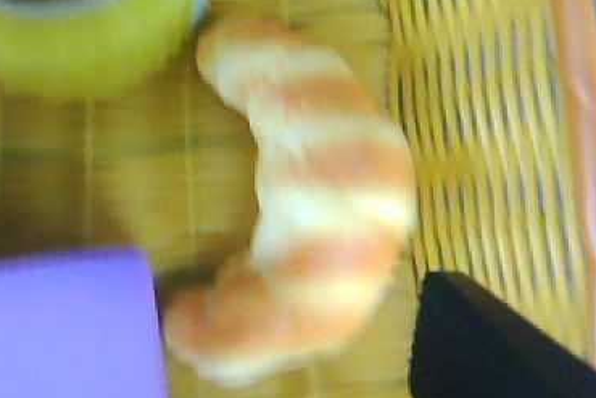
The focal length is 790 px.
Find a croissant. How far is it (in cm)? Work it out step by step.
Pixel: (289, 302)
Edge pixels: (276, 371), (317, 45)
Size in the image = √((317 − 276)² + (371 − 45)²) = 329 px
Physical size ≈ 10.2 cm
Distance from the camera = focal length × physical size / size in the image = 790 × 10.2 / 329 = 24.5 cm
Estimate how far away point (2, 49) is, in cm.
23.2
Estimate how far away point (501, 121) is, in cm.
23.9
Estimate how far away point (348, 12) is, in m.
0.286
